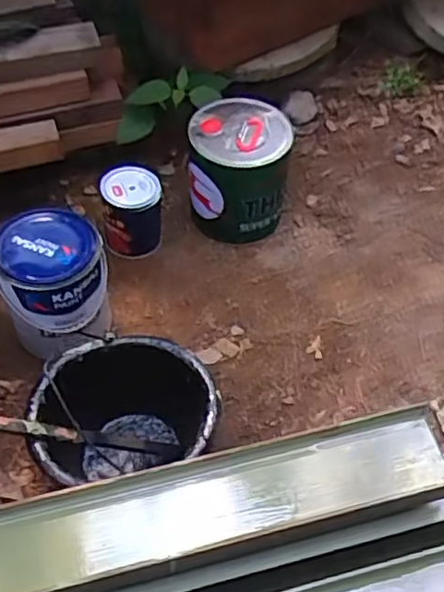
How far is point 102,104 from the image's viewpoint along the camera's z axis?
1262 mm

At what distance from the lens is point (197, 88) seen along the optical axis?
1.307 meters

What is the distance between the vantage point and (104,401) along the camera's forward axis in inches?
37.01

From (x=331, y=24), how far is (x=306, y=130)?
0.808 ft

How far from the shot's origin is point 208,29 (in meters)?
1.360

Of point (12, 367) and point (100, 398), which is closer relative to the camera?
point (100, 398)

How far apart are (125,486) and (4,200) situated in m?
0.815

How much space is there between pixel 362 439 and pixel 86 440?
0.374m

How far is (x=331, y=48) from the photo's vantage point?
4.970ft

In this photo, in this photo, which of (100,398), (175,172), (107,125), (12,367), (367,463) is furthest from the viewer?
(175,172)

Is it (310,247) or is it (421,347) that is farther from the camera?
(310,247)

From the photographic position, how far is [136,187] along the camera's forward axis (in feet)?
3.860

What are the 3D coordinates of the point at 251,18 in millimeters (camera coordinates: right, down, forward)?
(61, -570, 1386)

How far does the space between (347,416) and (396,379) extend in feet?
0.400

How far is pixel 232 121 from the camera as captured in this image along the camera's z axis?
1.206m

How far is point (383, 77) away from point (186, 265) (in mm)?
743

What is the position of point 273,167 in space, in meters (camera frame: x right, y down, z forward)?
(0.092, -0.226, 1.173)

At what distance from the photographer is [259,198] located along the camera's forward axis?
120.4cm

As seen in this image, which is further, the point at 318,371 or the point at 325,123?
the point at 325,123

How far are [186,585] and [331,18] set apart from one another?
1272 mm

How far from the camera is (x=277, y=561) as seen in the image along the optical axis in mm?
687

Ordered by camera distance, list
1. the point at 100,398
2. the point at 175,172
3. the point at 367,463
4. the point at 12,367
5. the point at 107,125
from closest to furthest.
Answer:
the point at 367,463 → the point at 100,398 → the point at 12,367 → the point at 107,125 → the point at 175,172

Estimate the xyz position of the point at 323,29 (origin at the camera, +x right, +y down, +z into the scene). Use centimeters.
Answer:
(22.6, -58.9, 149.0)
